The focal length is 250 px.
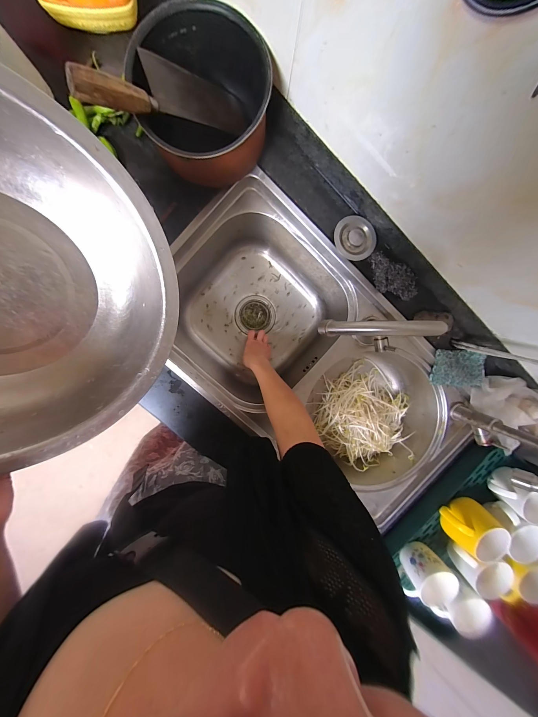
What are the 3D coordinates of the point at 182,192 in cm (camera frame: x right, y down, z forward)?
(-16.6, -31.9, 48.9)

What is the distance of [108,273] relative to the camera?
34.0 cm

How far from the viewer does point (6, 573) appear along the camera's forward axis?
0.27 metres

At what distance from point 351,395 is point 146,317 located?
0.53m

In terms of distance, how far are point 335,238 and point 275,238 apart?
168 mm

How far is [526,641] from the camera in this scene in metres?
0.55

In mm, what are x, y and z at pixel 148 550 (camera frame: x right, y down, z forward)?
(-118, 188, 249)

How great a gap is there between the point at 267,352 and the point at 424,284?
36.6cm

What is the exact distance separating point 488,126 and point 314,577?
0.44m

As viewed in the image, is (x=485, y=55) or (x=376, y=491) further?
(x=376, y=491)

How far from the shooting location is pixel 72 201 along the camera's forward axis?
0.953ft

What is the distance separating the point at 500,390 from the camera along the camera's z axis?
52.1cm

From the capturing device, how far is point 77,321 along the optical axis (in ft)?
1.12

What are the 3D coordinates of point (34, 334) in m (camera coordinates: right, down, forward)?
(-0.290, -0.030, 0.315)

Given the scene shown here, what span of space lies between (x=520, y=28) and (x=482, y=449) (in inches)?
25.10

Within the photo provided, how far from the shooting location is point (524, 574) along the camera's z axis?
50.8 cm

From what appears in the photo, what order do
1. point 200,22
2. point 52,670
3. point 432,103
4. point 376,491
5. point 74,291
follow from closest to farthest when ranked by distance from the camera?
point 52,670 < point 432,103 < point 74,291 < point 200,22 < point 376,491

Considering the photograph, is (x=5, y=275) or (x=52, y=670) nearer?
(x=52, y=670)

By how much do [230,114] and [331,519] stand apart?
0.64 m

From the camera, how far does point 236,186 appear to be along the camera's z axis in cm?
47.9

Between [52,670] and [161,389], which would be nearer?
[52,670]

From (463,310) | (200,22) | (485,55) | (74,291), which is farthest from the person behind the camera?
(463,310)

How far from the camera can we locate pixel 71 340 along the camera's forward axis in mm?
342
